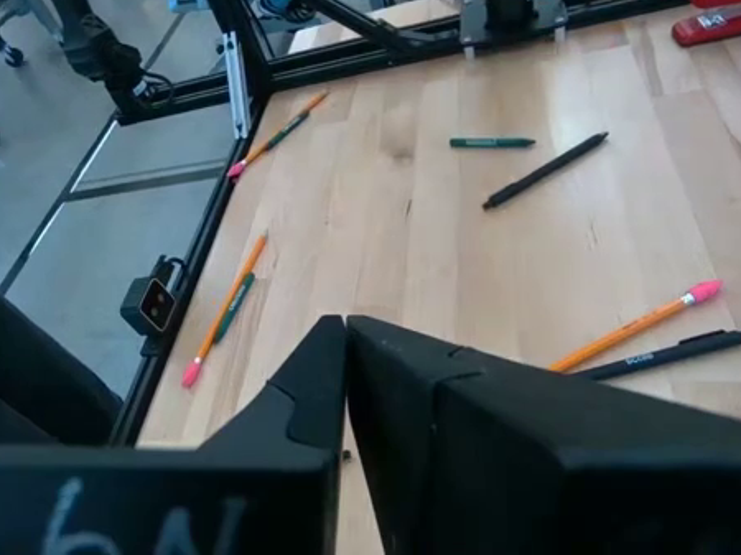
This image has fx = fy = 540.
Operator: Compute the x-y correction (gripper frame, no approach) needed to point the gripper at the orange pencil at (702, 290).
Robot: Move 11.3in to the right and 4.1in down.
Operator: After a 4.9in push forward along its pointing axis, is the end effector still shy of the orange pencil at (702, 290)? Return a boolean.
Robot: true
